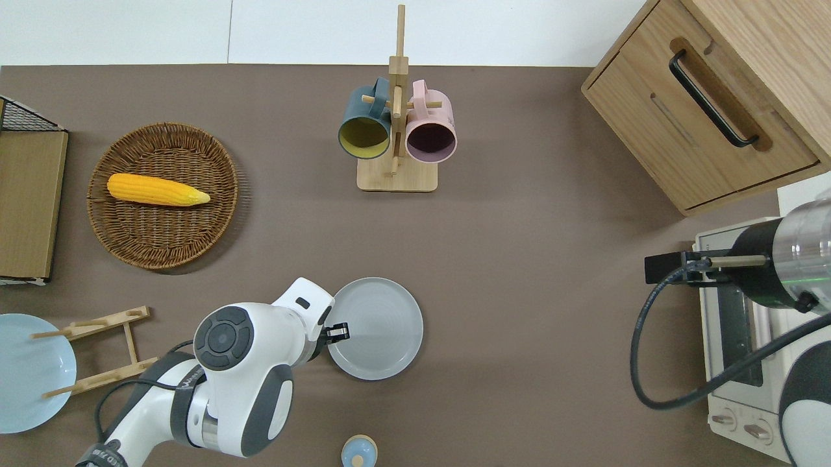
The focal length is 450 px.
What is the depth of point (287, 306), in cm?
63.3
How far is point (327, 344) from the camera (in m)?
0.763
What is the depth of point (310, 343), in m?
0.626
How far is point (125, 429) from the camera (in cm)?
48.7
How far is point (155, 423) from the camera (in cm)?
51.4
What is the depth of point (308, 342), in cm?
61.8
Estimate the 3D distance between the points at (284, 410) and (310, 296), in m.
0.156
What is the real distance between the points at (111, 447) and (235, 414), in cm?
12.3
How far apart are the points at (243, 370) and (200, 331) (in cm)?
6.5
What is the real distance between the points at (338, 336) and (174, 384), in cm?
27.1
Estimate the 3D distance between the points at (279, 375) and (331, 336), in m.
0.193
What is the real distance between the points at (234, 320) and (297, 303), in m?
0.144
